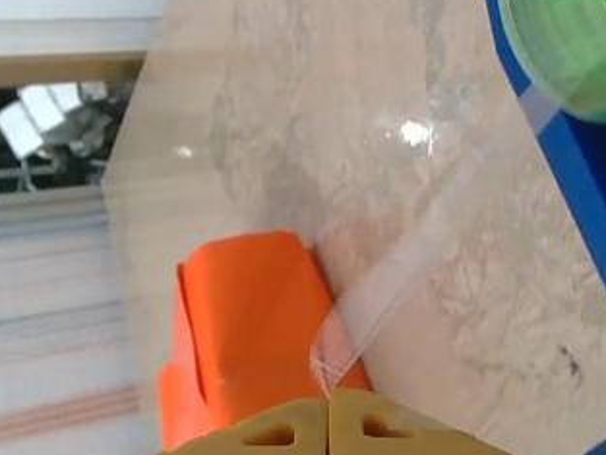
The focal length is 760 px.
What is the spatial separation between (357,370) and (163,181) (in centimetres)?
35.7

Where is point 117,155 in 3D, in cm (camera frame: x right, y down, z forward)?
(-20.8, -8.1, 85.8)

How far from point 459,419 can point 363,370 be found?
7.6 cm

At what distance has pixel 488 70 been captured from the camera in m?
0.246

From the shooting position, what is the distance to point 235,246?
1.199 feet

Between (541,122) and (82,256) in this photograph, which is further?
(82,256)

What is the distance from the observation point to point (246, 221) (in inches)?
19.11

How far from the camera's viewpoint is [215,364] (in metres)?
0.339

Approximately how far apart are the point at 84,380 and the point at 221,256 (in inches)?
24.82

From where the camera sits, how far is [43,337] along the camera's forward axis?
0.926 m

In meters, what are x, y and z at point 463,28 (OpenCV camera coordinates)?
(0.055, -0.068, 0.254)

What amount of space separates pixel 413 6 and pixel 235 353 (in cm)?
16.7

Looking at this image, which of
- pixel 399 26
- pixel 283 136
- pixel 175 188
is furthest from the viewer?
pixel 175 188

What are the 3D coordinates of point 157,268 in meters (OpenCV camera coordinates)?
(-0.137, 0.037, 0.738)

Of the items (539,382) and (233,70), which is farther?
(233,70)

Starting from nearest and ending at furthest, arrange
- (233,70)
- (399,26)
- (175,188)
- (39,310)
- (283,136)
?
(399,26), (283,136), (233,70), (175,188), (39,310)

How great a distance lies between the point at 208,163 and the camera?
1.787 ft

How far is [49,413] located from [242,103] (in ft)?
1.930

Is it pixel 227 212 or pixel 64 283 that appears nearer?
pixel 227 212

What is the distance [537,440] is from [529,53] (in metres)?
0.173

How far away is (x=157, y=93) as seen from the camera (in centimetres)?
65.0

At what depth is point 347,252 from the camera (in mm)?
361

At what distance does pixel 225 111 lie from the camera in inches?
19.45
